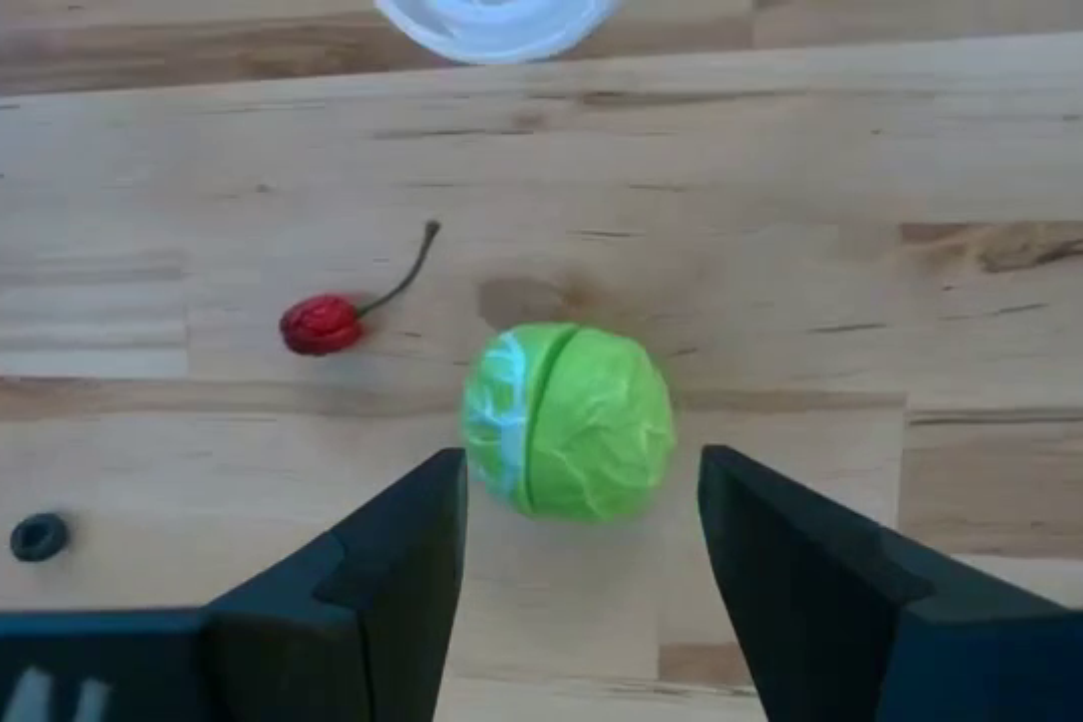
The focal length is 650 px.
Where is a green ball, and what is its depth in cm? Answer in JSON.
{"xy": [568, 418], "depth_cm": 14.5}
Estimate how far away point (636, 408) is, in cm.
14.7
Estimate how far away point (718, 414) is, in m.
0.186
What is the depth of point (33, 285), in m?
0.215
